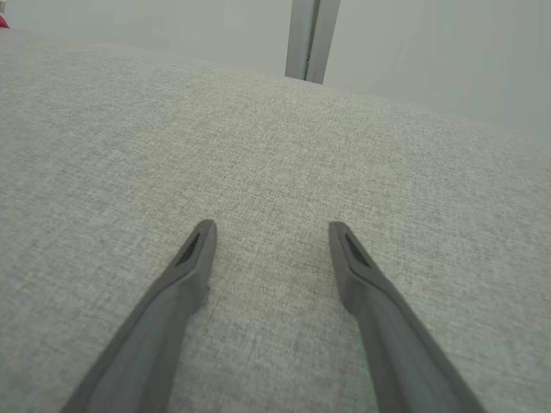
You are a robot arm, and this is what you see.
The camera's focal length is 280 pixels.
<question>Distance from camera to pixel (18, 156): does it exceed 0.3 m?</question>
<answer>nope</answer>
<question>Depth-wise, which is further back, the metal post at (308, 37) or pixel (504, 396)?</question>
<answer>the metal post at (308, 37)</answer>
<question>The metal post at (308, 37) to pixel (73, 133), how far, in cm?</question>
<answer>approx. 47.2 cm</answer>
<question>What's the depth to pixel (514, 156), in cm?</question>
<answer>approx. 18.3 cm</answer>
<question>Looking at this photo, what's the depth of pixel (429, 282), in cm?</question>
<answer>approx. 10.4 cm</answer>
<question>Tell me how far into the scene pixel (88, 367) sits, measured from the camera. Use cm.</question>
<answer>approx. 7.3 cm</answer>
